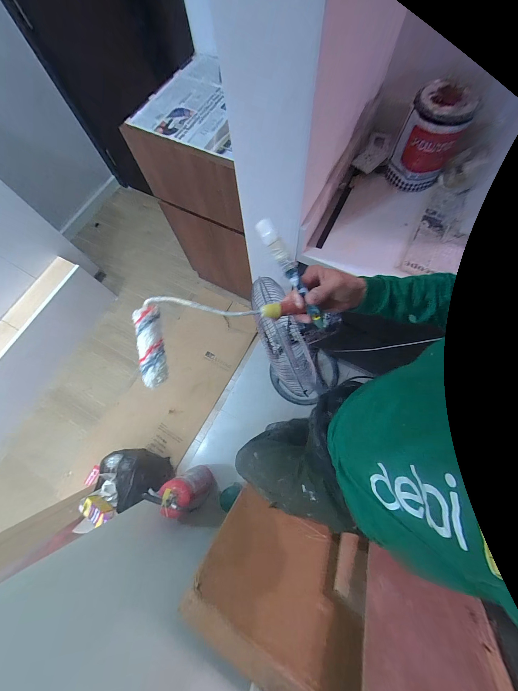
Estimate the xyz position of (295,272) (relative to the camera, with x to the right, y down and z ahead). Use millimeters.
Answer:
(53, -106, 355)

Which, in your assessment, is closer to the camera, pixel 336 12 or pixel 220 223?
pixel 336 12

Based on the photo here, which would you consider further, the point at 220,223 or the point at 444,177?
the point at 220,223

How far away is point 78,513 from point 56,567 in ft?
1.57

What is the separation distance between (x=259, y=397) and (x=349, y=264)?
979 mm

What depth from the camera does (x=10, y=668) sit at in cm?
47.0

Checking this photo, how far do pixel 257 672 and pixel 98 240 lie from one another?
7.975ft

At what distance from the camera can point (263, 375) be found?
1482mm

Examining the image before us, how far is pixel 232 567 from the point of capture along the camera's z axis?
0.68 metres

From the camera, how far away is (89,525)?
104.3 centimetres

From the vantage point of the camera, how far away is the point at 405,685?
515mm

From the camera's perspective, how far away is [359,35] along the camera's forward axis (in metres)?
0.60

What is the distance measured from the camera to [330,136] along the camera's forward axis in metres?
0.85

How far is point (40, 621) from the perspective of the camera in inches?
21.90

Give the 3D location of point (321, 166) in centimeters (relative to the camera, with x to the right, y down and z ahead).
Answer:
(25.3, -71.9, 98.2)

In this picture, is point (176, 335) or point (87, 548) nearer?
point (87, 548)

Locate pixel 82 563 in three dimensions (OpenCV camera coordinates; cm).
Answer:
(-51.6, 63.5, 71.2)

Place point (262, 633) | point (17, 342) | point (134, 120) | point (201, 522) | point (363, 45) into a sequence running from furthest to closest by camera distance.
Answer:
point (17, 342) → point (201, 522) → point (134, 120) → point (363, 45) → point (262, 633)

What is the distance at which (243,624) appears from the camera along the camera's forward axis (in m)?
0.58

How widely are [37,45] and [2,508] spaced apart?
8.783 feet

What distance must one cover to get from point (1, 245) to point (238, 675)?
190.5 cm

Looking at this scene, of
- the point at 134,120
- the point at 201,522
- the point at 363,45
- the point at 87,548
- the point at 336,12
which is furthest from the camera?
the point at 201,522

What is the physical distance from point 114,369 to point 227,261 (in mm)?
1030
